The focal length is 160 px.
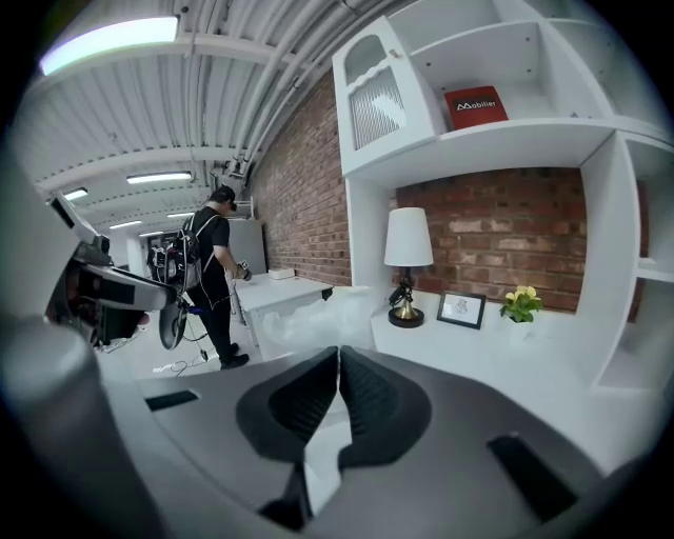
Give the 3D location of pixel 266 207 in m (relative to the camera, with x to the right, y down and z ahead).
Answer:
(-1.070, -0.896, 2.176)

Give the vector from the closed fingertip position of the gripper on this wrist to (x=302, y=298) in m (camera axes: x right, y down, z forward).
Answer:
(-0.230, 0.150, 0.920)

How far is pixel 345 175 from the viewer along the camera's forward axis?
47.1cm

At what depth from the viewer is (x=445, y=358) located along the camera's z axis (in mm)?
318

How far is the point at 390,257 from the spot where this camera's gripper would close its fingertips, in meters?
0.420

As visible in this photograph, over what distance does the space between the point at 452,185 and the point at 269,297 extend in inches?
44.78

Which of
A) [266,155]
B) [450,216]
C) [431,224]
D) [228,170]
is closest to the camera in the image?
[450,216]

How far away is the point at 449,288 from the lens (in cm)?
56.2

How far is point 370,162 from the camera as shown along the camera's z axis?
395mm

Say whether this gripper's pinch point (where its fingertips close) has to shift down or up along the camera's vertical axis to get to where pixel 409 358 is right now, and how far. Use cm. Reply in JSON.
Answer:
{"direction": "down", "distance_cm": 17.2}

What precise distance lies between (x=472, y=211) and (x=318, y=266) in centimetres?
106.6

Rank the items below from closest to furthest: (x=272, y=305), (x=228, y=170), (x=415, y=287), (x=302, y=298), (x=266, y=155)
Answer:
(x=415, y=287), (x=272, y=305), (x=302, y=298), (x=266, y=155), (x=228, y=170)

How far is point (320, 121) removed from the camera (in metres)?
0.984

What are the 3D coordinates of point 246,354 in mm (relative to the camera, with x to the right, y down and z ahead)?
(-979, 924, 1439)

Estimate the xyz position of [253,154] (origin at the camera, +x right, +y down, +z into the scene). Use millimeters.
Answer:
(-1299, -1732, 1946)

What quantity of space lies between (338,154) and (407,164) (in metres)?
0.707

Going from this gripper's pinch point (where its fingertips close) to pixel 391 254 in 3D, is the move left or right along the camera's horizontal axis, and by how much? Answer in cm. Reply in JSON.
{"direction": "right", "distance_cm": 17.0}

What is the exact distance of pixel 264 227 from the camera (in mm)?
2355

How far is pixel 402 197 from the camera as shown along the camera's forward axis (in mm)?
651

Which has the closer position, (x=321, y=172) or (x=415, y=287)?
(x=415, y=287)

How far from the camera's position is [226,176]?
2622 millimetres

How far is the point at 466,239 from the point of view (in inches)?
19.23

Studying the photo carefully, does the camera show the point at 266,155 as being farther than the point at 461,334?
Yes

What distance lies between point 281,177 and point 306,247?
3.230ft

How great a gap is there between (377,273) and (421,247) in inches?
8.55

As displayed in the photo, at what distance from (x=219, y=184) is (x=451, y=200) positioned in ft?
13.929
